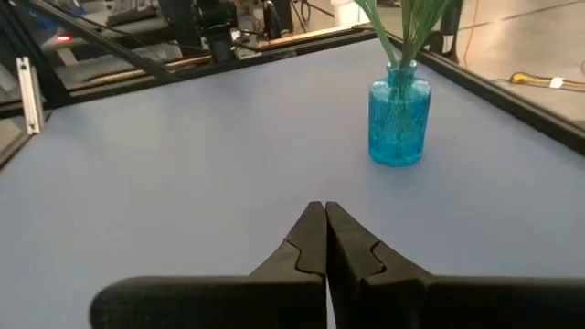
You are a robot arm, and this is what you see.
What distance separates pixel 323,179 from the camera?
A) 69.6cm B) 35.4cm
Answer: B
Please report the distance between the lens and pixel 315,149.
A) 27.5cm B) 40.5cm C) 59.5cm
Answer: B
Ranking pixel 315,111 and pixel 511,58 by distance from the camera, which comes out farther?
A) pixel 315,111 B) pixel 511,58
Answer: B
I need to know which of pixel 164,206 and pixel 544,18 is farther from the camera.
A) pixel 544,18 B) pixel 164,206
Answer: A
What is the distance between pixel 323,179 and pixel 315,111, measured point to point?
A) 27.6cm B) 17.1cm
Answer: B
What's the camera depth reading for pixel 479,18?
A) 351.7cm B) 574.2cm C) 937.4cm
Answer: A
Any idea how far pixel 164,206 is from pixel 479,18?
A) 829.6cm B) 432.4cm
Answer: B
